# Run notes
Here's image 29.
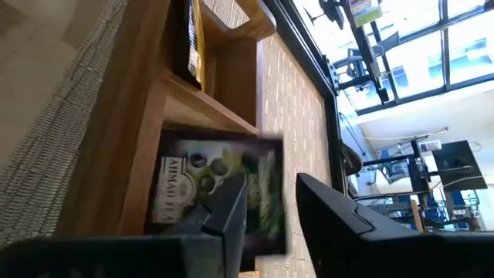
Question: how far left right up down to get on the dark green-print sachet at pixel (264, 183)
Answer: Left by 0.4 centimetres, down by 1.4 centimetres

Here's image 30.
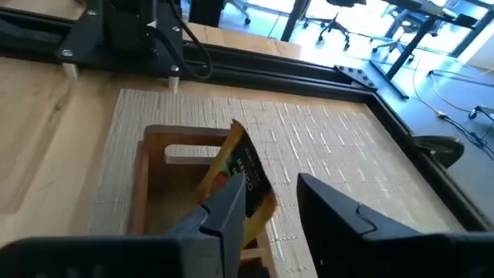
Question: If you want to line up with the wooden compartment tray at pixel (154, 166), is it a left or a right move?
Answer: Left

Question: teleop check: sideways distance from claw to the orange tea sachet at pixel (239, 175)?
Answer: Left by 1.5 centimetres

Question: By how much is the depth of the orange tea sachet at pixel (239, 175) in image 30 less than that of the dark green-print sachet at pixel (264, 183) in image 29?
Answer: 3.2 centimetres

